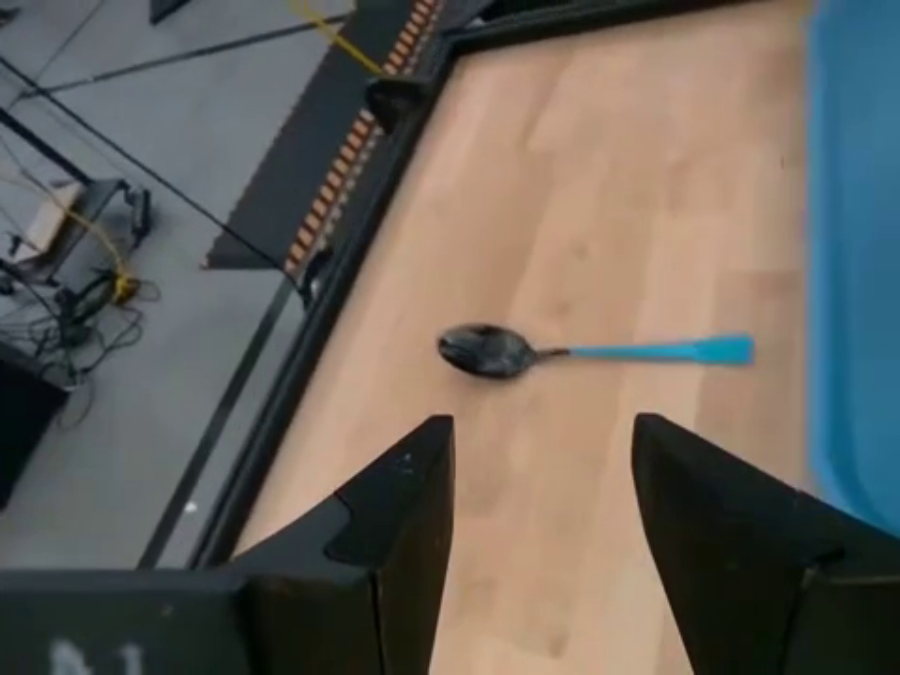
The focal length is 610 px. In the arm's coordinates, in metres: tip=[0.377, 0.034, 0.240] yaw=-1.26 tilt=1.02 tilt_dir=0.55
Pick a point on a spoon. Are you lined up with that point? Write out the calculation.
Spoon: at (486, 349)
Going straight down, the gripper lands at: (696, 657)
Gap right in the image ≈ -0.098 m
Gap up in the image ≈ 0.190 m
Image right, in the arm's axes = (cos(yaw), sin(yaw)) = (cos(-1.26), sin(-1.26)) = (0.306, -0.952)
Image up, in the arm's axes = (-sin(yaw), cos(yaw)) = (0.952, 0.306)
Move = gap right × image right + gap up × image up = -0.098 × (0.306, -0.952) + 0.190 × (0.952, 0.306) = (0.151, 0.151) m
Goal = tip + move = (0.377, 0.034) + (0.151, 0.151) = (0.528, 0.185) m
Length of the move = √(0.151² + 0.151²) = 0.214 m
Lined up (within 0.02 m)? 0.214 ≥ 0.02, so no
